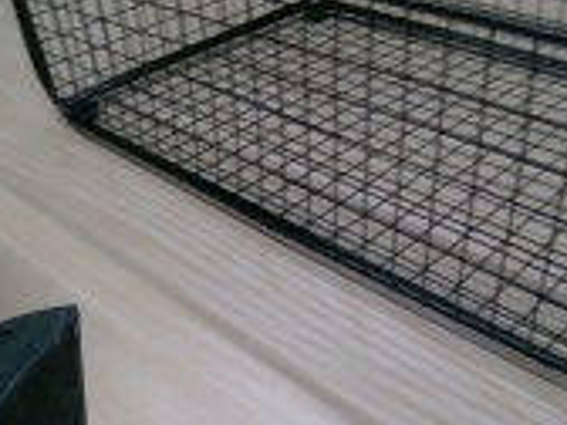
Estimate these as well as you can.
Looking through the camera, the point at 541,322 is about 9 inches away.
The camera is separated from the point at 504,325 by 9 inches.
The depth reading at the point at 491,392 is 9 inches.
